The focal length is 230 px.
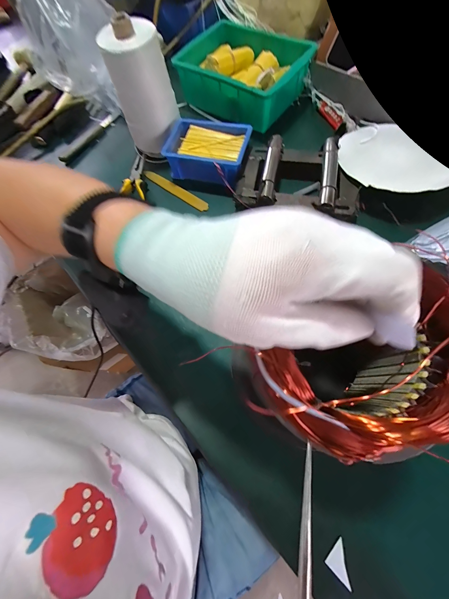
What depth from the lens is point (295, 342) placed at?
11.6cm

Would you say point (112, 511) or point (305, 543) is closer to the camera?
point (305, 543)

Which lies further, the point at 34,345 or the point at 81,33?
the point at 34,345

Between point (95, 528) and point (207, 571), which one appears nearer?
point (95, 528)

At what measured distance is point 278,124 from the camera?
47.3 cm

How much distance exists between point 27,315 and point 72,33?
28.58 inches

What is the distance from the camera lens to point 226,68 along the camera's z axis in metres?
0.463

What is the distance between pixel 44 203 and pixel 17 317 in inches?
25.95

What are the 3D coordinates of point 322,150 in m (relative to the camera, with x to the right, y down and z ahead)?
(0.167, -0.253, 0.385)

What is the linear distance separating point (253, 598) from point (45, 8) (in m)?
1.583

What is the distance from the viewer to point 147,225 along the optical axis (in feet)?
0.462

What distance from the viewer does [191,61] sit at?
486mm

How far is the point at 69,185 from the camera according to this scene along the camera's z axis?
0.788ft

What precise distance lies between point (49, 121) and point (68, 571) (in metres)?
0.737

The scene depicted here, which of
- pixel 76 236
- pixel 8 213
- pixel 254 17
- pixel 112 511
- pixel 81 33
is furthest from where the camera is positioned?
pixel 254 17

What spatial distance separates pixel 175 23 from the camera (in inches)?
21.14

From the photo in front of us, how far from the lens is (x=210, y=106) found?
49.0 centimetres

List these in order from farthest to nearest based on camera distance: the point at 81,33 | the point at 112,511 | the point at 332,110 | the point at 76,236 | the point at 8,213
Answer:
the point at 332,110
the point at 81,33
the point at 8,213
the point at 112,511
the point at 76,236

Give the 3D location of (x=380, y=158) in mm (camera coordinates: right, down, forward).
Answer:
(260, -235, 375)

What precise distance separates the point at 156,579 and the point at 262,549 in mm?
282

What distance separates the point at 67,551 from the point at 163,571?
4.70 inches

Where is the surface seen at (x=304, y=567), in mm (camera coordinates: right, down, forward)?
(44, 146, 123)

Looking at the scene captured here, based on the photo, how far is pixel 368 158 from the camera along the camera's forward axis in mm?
376
